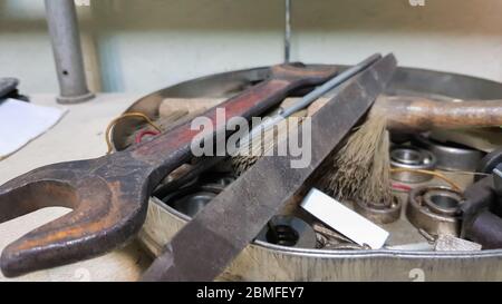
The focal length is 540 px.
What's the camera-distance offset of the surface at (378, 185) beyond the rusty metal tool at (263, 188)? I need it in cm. 6.0cm
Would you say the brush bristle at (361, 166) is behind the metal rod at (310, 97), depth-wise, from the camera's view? no
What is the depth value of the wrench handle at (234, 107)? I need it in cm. 39.1cm
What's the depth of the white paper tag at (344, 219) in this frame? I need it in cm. 33.2cm
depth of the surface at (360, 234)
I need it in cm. 32.6cm
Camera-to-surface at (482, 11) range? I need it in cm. 55.7cm
